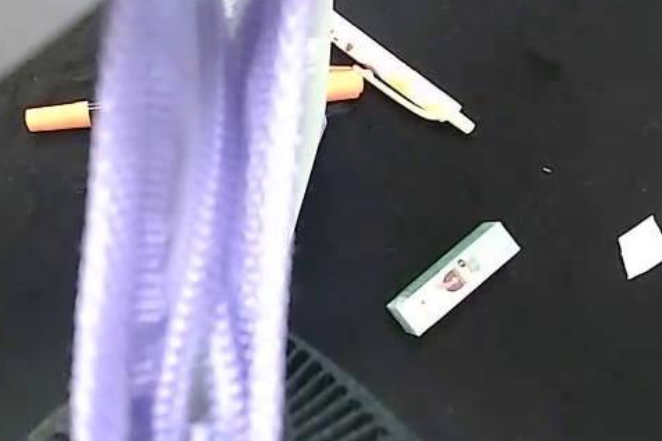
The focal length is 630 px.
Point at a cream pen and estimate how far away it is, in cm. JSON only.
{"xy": [405, 72], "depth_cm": 27.6}
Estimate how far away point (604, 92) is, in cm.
29.2
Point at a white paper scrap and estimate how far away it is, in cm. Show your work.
Position in the image: (644, 244)
Edges: (629, 231), (653, 266)
Size in pixels = sqrt((653 - 629)**2 + (266 - 231)**2) = 42 px
Actual size ~ 2.0 cm
Depth = focal length * actual size / size in pixels = 630 * 2.0 / 42 = 30.0 cm
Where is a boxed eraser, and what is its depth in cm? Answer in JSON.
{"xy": [453, 279], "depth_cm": 27.6}
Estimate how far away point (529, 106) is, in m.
0.289
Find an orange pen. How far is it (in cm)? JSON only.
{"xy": [57, 117], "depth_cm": 26.8}
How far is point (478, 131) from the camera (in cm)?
28.6
